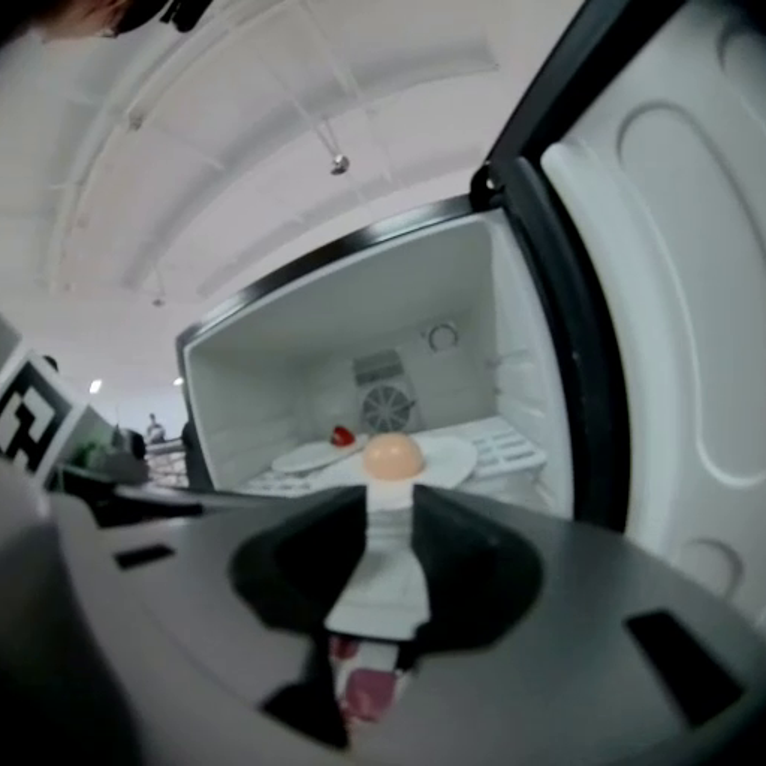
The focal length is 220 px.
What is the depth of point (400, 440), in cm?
18.3
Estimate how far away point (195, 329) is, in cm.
22.0
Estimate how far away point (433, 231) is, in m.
0.150
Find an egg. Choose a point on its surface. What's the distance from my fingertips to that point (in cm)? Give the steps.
Where the fingertips would meet: at (372, 484), depth ≈ 10.7 cm
Egg: at (392, 458), depth ≈ 17.5 cm
Ahead = object depth - fingertip depth = 17.5 - 10.7 = 6.8 cm
Right of the fingertips ≈ 1.2 cm
Down from the fingertips ≈ 1.2 cm
Distance = √(ahead² + right² + down²) = √(6.8² + 1.2² + 1.2²) = 7.0 cm
